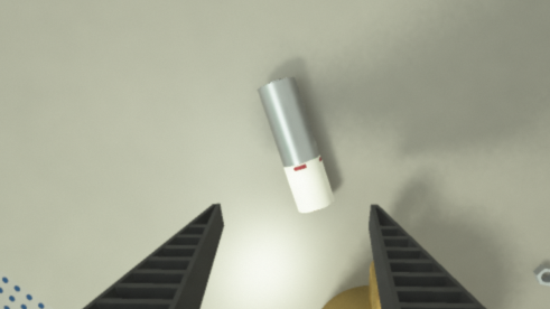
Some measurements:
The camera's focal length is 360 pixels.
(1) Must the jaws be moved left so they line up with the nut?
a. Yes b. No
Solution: b
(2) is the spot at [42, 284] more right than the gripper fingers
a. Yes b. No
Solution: b
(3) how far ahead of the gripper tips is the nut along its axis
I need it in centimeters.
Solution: 1.1 centimetres.
